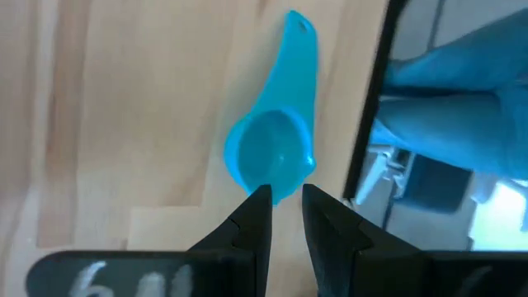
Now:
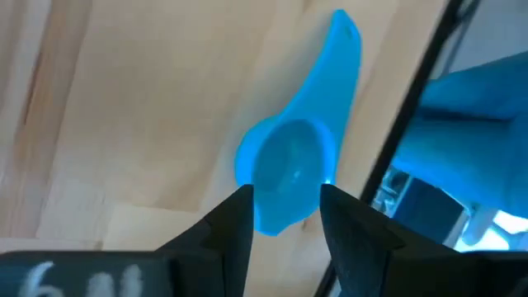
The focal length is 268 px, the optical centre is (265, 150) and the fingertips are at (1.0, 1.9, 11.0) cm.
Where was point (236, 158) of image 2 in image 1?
[225, 153]
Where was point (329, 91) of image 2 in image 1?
[293, 82]
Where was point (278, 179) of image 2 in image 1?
[263, 164]
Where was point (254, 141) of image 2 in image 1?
[237, 135]
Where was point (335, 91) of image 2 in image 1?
[298, 81]
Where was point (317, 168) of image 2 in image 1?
[297, 151]
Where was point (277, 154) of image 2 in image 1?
[259, 143]
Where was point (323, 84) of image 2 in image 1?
[286, 76]
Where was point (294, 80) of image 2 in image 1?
[263, 76]
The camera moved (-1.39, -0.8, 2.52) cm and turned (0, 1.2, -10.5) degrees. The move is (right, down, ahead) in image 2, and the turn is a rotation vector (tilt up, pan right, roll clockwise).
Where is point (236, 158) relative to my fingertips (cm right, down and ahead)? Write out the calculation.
Same point in image 1: (225, 153)
Lens distortion: small
With the camera's turn undone = (225, 153) rotated by (0, -1.2, 10.5) degrees = (219, 145)
Disparity in x = 219 - 236 = -17 px
Pixels from centre = 219 - 265 = -46 px
Depth = (focal length * move right - pixels from centre * move ahead) / disparity = (268 * (-1.39) - (-46) * 2.52) / (-17) = (-372.52 - (-115.92)) / (-17) = -256.6 / (-17) = 15.1 cm
Right of the camera = (x - centre x) * depth / focal length = (236 - 265) * 15.1 / 268 = -1.6 cm
Down from the camera = (y - centre y) * depth / focal length = (158 - 150) * 15.1 / 268 = 0.5 cm
Offset = (right, down, depth) - fingertips = (-1.6, 0.5, 15.1) - (1.0, 1.9, 11.0) = (-2.6, -1.4, 4.1) cm
Between the fingers? no
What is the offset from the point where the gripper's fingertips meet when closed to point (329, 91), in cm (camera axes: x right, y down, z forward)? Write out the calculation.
Same point in image 1: (293, 82)
Lens distortion: small
With the camera's turn undone = (293, 82) rotated by (0, -1.2, 10.5) degrees = (299, 88)
Disparity in x = 299 - 329 = -30 px
Pixels from centre = 299 - 265 = 34 px
Depth = (focal length * move right - pixels from centre * move ahead) / disparity = (268 * (-1.39) - 34 * 2.52) / (-30) = (-372.52 - 85.68) / (-30) = -458.2 / (-30) = 15.3 cm
Right of the camera = (x - centre x) * depth / focal length = (329 - 265) * 15.3 / 268 = 3.7 cm
Down from the camera = (y - centre y) * depth / focal length = (91 - 150) * 15.3 / 268 = -3.4 cm
Offset = (right, down, depth) - fingertips = (3.7, -3.4, 15.3) - (1.0, 1.9, 11.0) = (2.7, -5.3, 4.3) cm
Between the fingers? no
